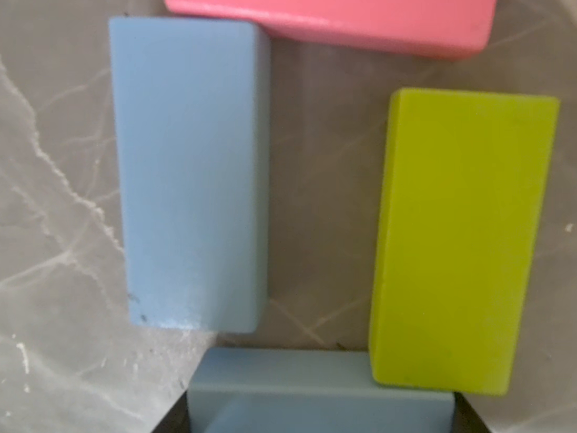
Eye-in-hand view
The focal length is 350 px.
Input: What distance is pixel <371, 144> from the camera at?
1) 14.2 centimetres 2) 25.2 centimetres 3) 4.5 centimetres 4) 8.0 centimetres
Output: 4)
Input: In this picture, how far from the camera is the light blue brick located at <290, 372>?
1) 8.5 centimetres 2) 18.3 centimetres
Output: 1)
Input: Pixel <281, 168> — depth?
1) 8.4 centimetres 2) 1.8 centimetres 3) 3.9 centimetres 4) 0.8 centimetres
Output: 1)
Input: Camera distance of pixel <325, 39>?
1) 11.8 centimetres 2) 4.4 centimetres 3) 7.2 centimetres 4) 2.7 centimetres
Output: 3)
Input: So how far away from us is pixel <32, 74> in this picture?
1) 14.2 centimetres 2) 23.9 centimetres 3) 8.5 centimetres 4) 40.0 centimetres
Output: 3)
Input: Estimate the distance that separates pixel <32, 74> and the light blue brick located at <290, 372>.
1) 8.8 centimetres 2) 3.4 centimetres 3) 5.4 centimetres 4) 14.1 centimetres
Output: 1)
